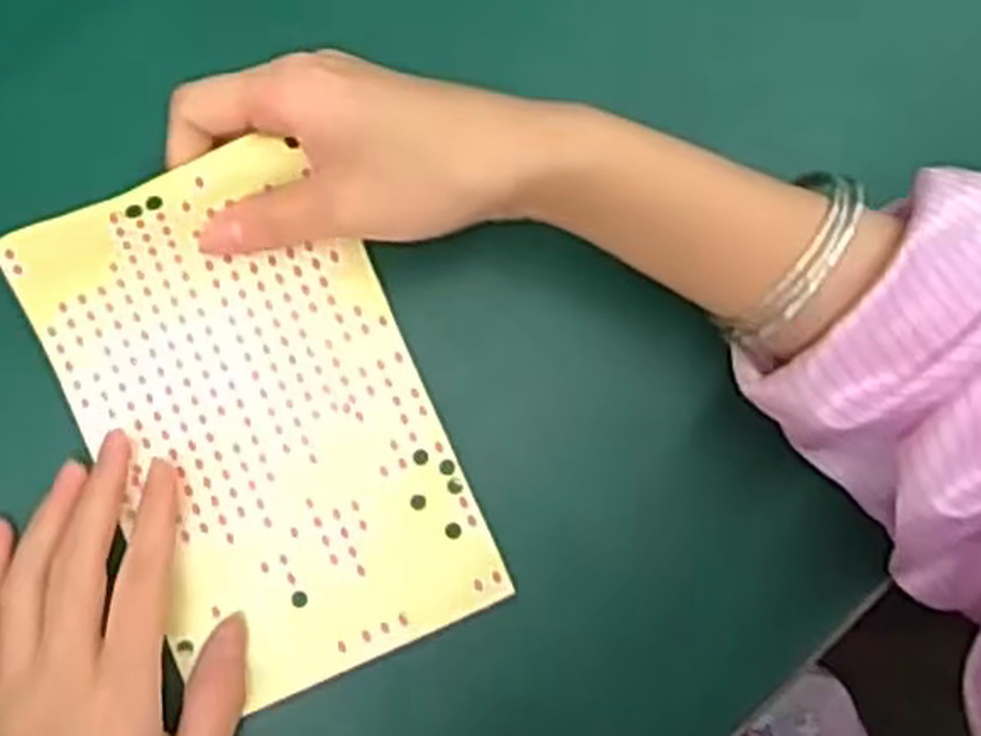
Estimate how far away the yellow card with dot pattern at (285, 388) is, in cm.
38.9
